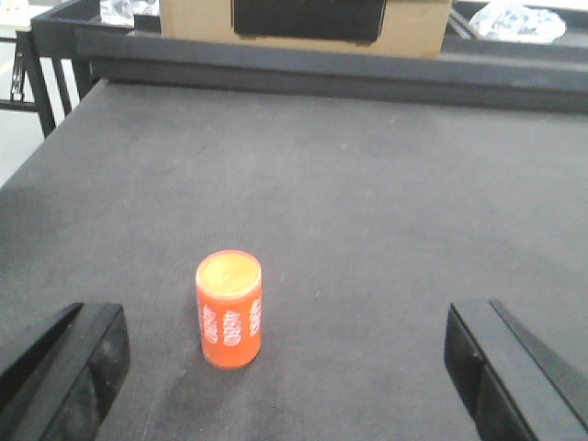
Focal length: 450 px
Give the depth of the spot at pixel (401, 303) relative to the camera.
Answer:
413 mm
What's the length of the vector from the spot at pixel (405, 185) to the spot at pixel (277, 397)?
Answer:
338 mm
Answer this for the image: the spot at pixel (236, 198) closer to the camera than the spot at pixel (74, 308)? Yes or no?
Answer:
No
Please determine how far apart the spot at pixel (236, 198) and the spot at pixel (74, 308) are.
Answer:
424 mm
